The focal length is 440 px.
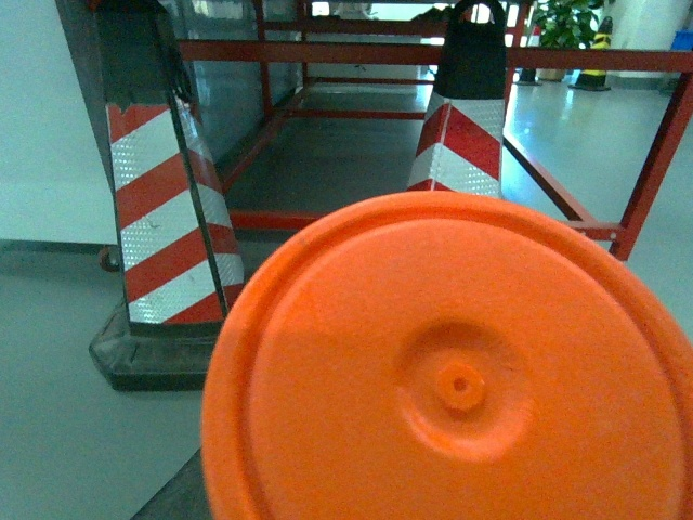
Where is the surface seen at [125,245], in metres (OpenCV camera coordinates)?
(-0.388, -0.041, 0.735)

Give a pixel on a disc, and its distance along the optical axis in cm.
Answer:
(455, 379), 8.9 cm

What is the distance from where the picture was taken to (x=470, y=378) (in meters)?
0.089

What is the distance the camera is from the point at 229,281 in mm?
847

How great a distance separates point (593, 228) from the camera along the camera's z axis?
1.136 metres

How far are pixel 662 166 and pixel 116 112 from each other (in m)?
1.162

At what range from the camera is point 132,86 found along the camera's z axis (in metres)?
0.637

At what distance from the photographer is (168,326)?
0.808m

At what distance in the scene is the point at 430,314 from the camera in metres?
0.092

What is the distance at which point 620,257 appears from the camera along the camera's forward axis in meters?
1.183

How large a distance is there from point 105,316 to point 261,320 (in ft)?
3.557

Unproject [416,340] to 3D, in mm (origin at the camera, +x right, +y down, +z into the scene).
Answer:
(13, 15, 92)

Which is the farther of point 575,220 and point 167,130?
point 575,220

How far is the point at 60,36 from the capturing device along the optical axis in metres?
0.840

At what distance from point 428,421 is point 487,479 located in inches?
0.62

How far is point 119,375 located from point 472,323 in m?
0.848

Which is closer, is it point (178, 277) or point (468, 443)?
point (468, 443)

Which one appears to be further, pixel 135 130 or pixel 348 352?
pixel 135 130
